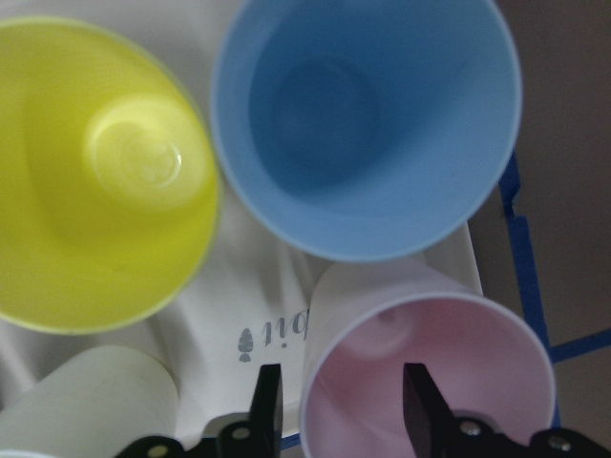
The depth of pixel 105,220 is 17cm.
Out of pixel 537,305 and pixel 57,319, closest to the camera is pixel 57,319.
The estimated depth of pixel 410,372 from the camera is 15cm.
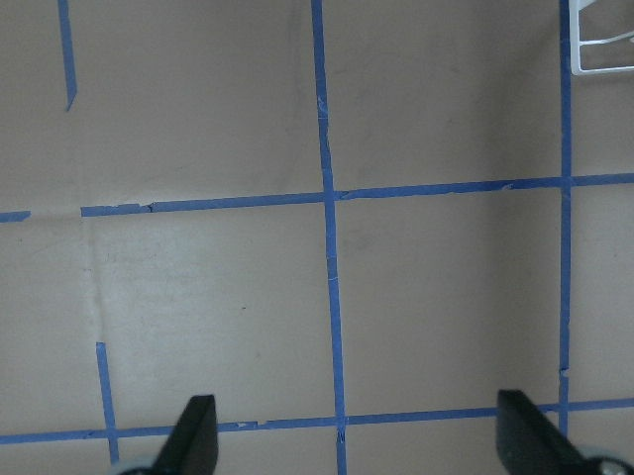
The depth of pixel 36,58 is 44cm.
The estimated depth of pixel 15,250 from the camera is 47cm.
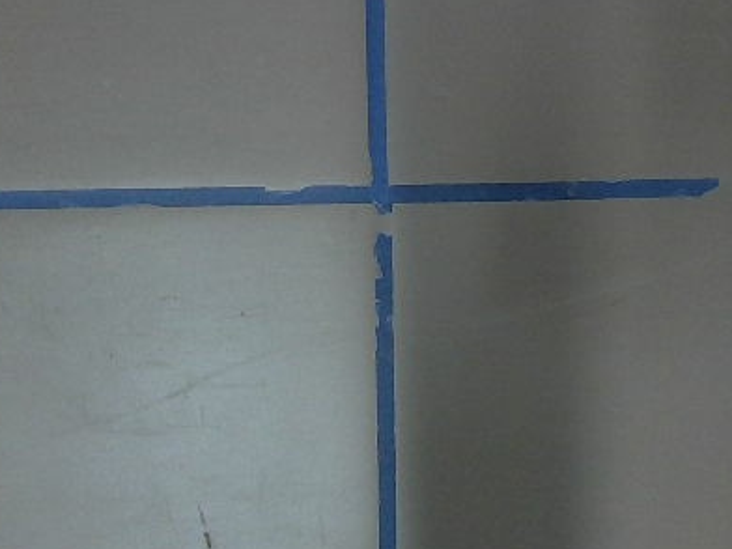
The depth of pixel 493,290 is 48cm.
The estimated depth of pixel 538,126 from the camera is 47cm.
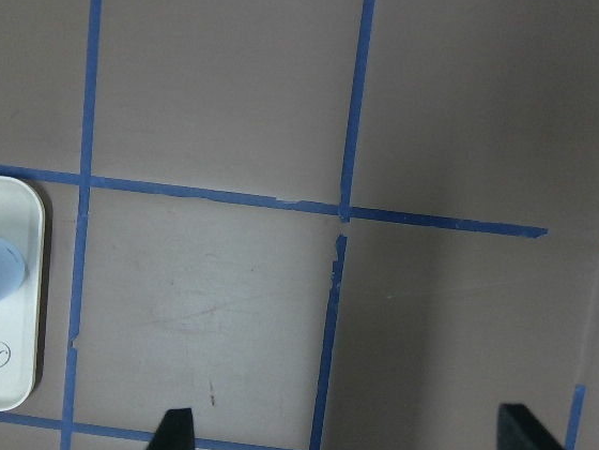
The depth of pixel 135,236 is 46cm.
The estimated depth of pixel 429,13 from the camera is 44cm.
